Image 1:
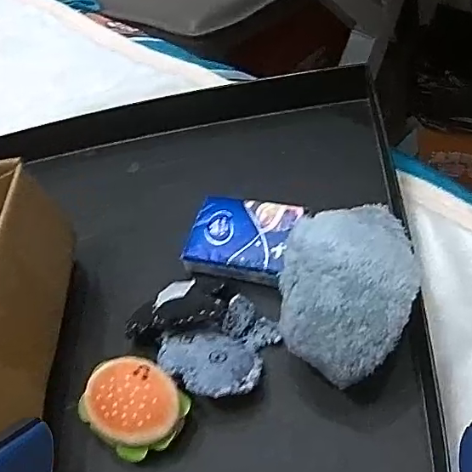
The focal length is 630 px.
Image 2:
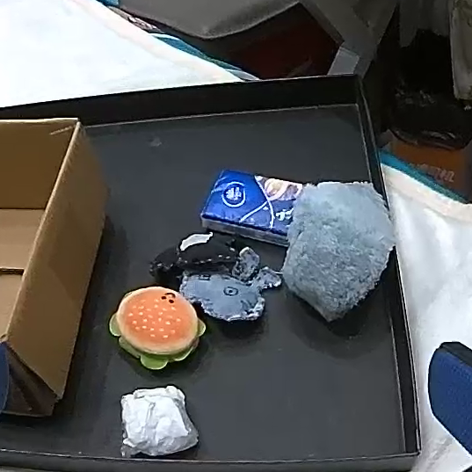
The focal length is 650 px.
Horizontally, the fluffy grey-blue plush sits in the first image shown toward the right.
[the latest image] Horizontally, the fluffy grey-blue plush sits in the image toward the right.
